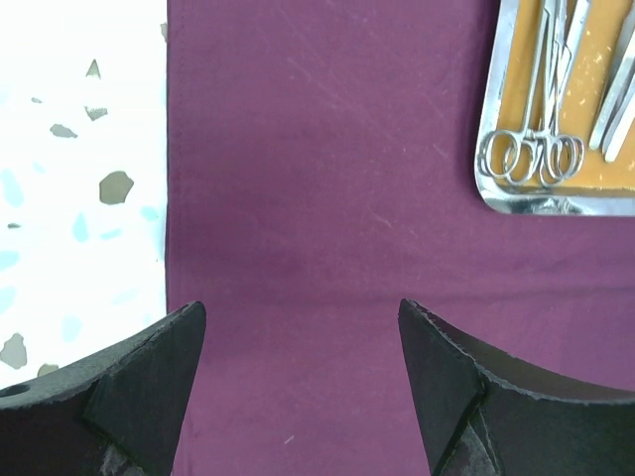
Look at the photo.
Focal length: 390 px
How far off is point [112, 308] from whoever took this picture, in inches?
8.1 inches
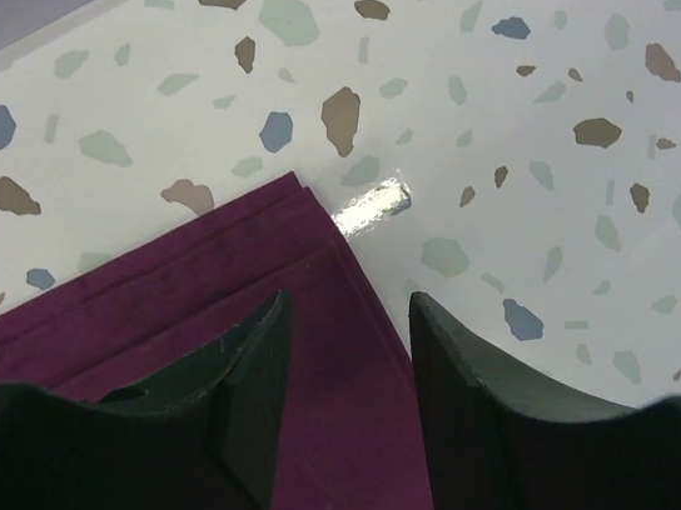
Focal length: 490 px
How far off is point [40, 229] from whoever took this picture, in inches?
7.1 inches
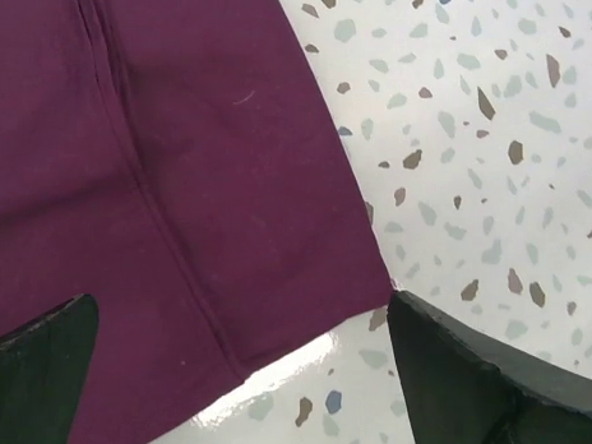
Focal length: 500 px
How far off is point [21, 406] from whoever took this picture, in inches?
3.8 inches
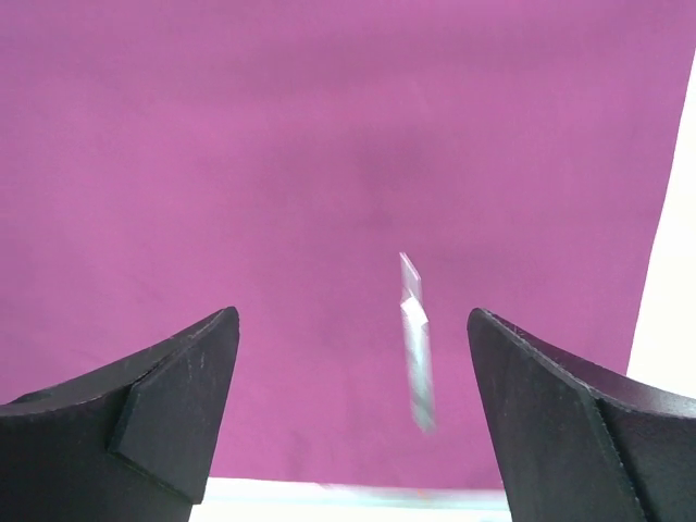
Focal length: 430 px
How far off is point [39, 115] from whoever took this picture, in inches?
10.1 inches
